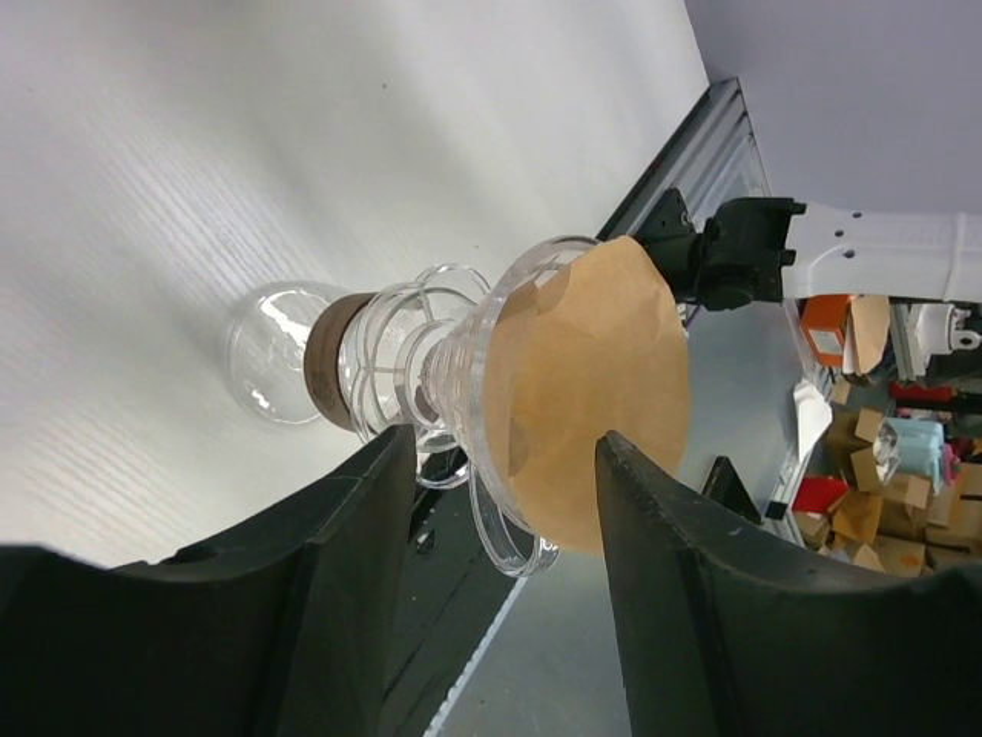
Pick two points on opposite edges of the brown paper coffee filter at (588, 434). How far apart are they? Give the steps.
True size ~ 9.5 cm
Edges: (579, 259), (595, 553)
Size in the image = sqrt((595 - 579)**2 + (553 - 259)**2) = 294 px
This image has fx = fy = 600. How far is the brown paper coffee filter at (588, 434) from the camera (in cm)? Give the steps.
Depth = focal length * true size / size in the image = 600 * 9.5 / 294 = 19.4 cm
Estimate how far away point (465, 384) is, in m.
0.19
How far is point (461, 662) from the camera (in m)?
0.46
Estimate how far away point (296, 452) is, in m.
0.36
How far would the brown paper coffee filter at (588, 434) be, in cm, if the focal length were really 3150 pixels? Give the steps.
Depth = focal length * true size / size in the image = 3150 * 9.5 / 294 = 101.8 cm
